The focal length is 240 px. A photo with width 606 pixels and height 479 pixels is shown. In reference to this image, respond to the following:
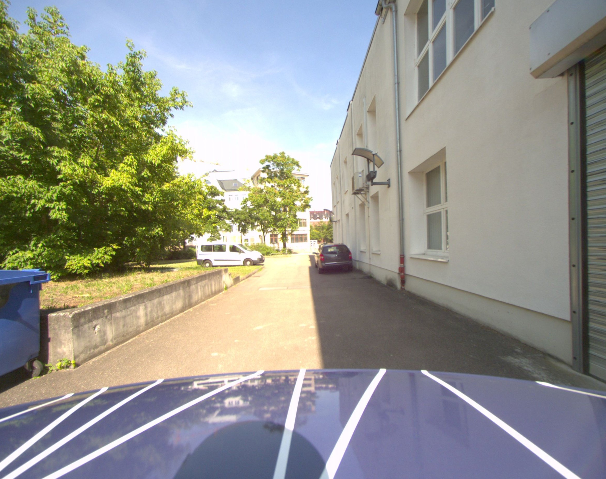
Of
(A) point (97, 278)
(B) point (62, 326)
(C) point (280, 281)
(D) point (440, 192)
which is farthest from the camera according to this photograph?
(C) point (280, 281)

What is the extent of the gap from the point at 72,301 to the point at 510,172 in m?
7.44

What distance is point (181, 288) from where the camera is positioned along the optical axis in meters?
5.58

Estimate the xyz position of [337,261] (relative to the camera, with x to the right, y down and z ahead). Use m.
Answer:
(1.65, 1.07, 11.08)

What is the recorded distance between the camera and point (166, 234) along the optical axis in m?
9.46

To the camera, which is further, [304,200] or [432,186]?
[304,200]

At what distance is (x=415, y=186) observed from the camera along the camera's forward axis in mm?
6410

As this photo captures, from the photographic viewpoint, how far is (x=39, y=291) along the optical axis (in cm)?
279

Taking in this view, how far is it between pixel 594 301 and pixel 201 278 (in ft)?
24.3

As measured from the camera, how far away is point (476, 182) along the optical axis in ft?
12.7

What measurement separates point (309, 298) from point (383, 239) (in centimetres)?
335

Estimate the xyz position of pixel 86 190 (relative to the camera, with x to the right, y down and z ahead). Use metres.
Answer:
(-4.80, -1.08, 5.33)

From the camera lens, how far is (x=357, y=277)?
10541mm

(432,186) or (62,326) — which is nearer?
(62,326)

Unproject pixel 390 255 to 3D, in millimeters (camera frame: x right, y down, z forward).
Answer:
(2821, 523, 7582)

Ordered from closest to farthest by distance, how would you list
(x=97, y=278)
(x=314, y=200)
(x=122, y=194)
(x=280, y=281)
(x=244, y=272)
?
(x=122, y=194), (x=97, y=278), (x=280, y=281), (x=244, y=272), (x=314, y=200)

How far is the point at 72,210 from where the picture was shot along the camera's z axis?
226 inches

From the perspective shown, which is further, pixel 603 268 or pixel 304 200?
pixel 304 200

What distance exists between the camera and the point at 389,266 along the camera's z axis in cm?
766

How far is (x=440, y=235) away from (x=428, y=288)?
143 centimetres

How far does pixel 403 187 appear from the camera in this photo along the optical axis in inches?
267

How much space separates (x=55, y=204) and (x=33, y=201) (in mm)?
321

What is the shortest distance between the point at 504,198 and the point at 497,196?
0.13m
